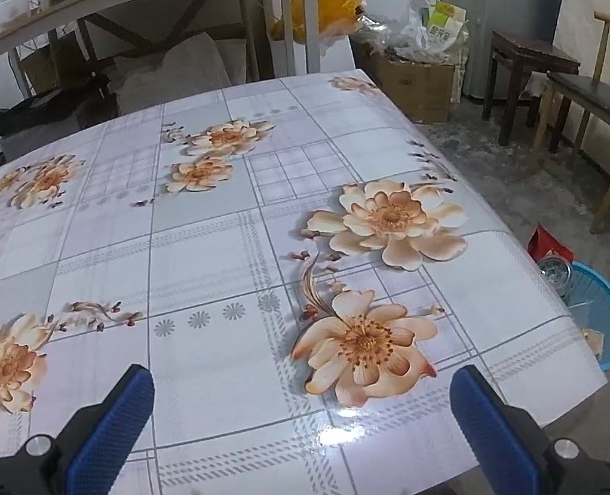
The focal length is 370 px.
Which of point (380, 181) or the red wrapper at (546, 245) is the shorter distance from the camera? Point (380, 181).
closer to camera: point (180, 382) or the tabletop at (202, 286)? Point (180, 382).
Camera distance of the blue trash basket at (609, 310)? Approximately 54.9 cm.
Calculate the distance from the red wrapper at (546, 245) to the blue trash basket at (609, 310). Approximately 24.2 cm.
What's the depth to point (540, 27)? Approximately 136.9 cm.
